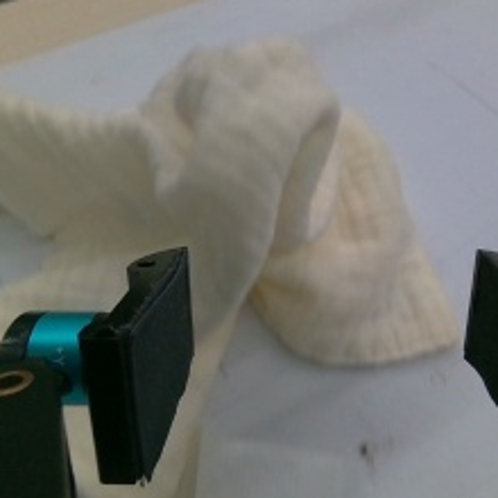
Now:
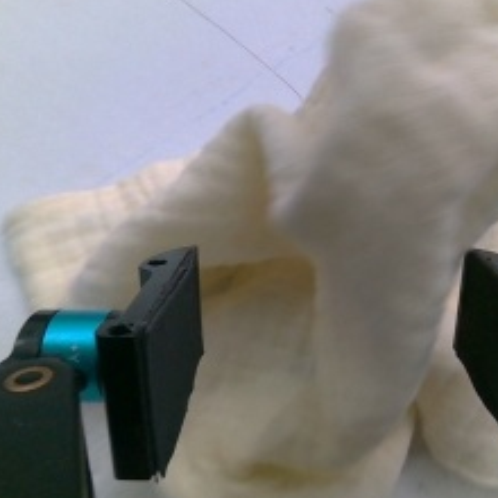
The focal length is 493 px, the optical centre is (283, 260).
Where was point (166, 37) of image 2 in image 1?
[468, 134]
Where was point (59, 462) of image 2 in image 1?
on the gripper
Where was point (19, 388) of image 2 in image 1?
on the gripper
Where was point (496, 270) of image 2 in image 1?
on the gripper
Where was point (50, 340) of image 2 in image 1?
on the gripper
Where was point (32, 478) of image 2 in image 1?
on the gripper
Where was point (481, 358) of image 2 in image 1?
on the gripper
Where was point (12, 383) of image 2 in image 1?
on the gripper
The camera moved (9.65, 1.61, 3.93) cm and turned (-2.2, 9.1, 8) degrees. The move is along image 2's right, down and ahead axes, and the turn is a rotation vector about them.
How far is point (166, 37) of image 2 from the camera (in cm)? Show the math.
Match in image 1: (468, 134)
Lens distortion: small
Corrected for the turn = (468, 134) rotated by (2.2, -9.1, -8) degrees = (365, 101)
Shift in x = 365 - 166 = 199 px
Pixels from centre = 365 - 283 = 82 px
Depth = (focal length · move right - pixels from centre · move ahead) / shift = (493 · 9.65 - 82 · 3.93) / 199 = (4757.45 - 322.26) / 199 = 4435.19 / 199 = 22.3 cm
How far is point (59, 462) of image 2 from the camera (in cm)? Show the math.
Match in image 1: it moves with the camera, so can't triangulate
Estimated depth ≈ 5.4 cm
